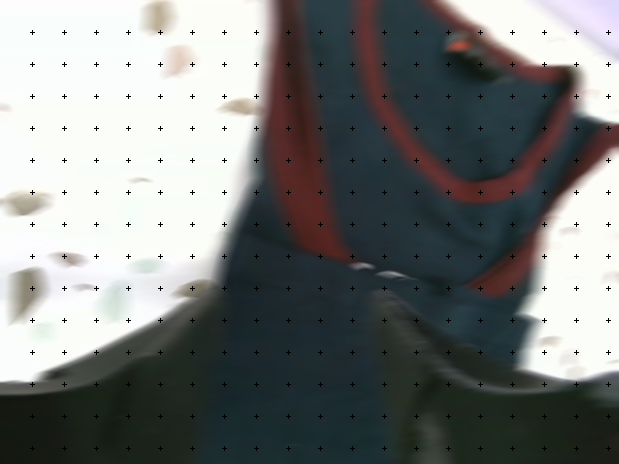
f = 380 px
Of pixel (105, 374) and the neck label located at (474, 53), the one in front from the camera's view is pixel (105, 374).
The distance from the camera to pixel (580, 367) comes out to 0.378 metres.
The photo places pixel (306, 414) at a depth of 0.236 metres.
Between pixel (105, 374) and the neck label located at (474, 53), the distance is 0.308 metres.
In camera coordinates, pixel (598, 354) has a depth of 0.390 metres.
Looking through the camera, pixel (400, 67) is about 0.262 metres away.
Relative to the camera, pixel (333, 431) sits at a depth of 0.245 metres.
